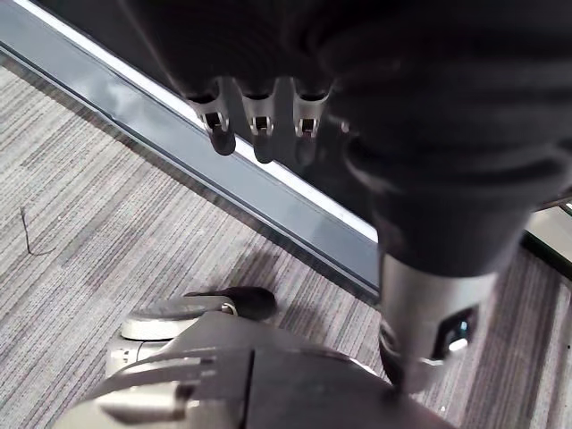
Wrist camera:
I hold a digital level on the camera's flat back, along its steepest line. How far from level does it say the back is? 20 deg
